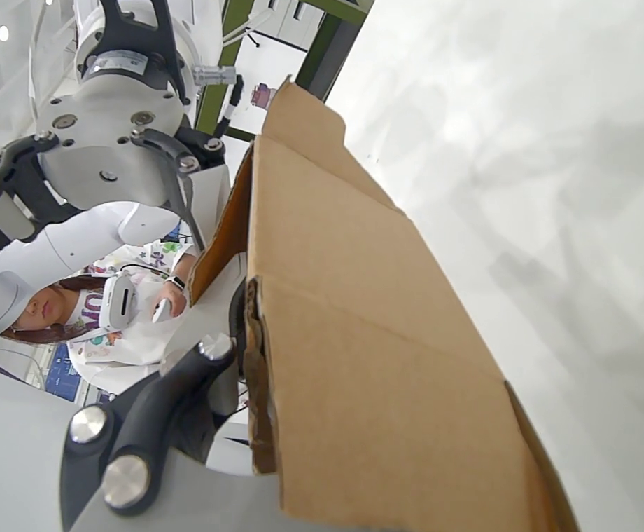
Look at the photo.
Prompt: Guess how far the spot at (x=45, y=453) is from the lens.
Response: Approx. 13.2 inches.

Prompt: how far between the spot at (x=462, y=437) and the spot at (x=499, y=115)
Response: Approx. 10.1 inches.

Prompt: Does the camera see the spot at (x=101, y=359) from a shorter distance than the spot at (x=596, y=359)?
Response: No.

Prompt: 30 inches — is the spot at (x=382, y=35) closer than that to the camera?
Response: Yes.

